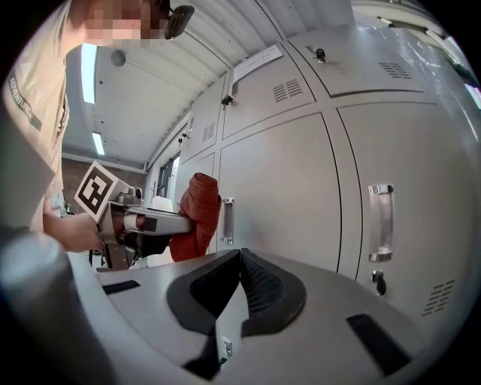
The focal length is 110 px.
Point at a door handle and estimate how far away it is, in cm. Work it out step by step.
Location: (228, 220)
Edges: (228, 198), (228, 244)
Span in pixels = 244 - 198 = 46 px
Physical span: about 10.9 cm
Depth = focal length * physical span / span in pixels = 110 * 10.9 / 46 = 26.1 cm
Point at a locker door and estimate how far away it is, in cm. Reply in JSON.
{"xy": [286, 196], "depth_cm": 18.6}
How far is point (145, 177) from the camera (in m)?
3.390
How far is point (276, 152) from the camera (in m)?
0.208
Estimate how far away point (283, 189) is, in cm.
19.1
